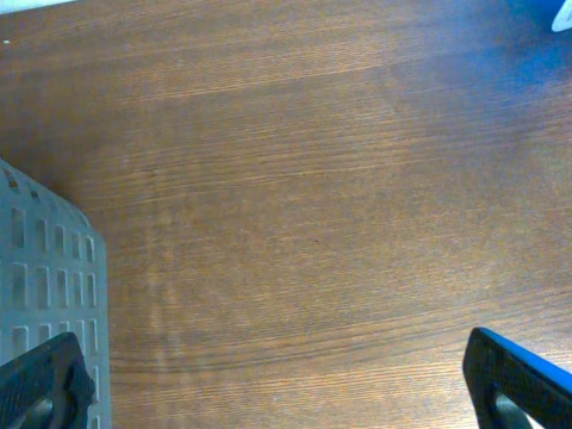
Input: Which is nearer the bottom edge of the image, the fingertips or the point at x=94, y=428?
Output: the point at x=94, y=428
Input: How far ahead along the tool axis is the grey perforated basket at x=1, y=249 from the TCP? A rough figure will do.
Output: ~11 cm
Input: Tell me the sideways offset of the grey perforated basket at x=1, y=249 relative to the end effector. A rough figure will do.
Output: 15 cm left
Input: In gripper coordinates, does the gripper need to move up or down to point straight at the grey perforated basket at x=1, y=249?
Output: down
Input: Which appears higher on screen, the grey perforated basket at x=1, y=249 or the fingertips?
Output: the grey perforated basket at x=1, y=249
